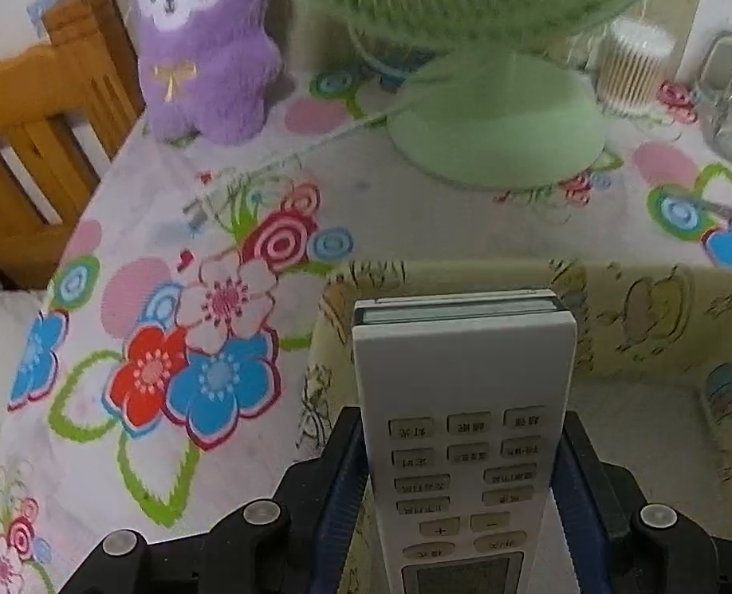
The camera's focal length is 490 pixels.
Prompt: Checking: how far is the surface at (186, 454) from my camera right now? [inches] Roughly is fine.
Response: about 10in

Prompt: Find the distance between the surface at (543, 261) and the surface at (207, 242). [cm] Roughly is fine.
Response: about 25cm

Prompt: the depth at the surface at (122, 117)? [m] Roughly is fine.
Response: about 0.46m

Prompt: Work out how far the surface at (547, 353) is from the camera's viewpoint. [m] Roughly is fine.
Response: about 0.09m

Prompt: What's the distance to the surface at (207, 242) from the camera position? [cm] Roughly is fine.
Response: about 34cm

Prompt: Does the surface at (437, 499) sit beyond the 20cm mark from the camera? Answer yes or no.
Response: no

